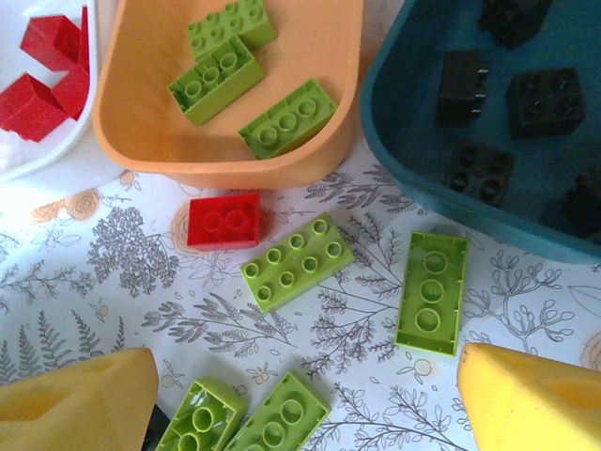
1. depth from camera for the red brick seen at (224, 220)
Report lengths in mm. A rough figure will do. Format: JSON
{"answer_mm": 233}
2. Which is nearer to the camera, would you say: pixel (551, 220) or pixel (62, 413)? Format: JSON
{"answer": "pixel (62, 413)"}
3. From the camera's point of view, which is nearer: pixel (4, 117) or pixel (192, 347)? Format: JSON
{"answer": "pixel (192, 347)"}
